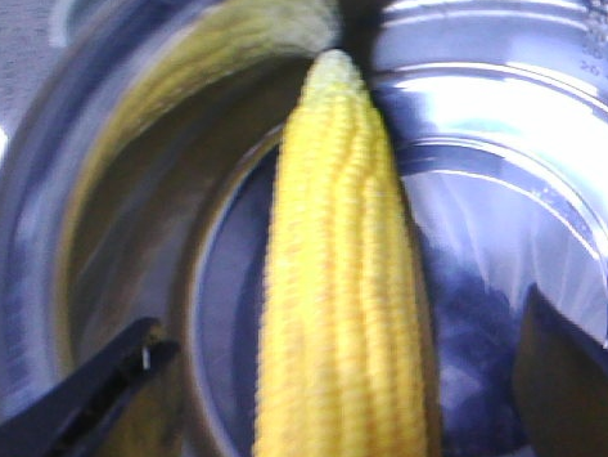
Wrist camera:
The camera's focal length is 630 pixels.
Moving forward 30 mm along where it's aimed, does the hand stay short of the corn located at (343, 331)? Reply YES or NO.
YES
So if I just push forward from here, do I pass within 20 mm of the corn located at (343, 331)? Reply YES or NO.
NO
